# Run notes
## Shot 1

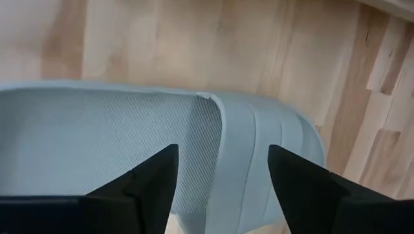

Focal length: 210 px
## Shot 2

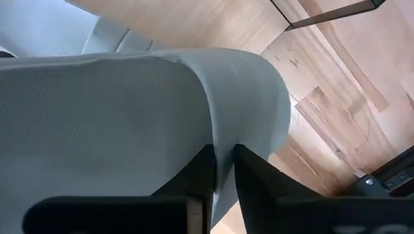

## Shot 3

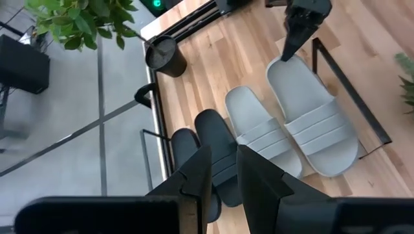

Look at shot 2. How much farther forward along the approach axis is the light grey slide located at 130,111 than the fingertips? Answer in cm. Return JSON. {"answer_cm": 2.8}
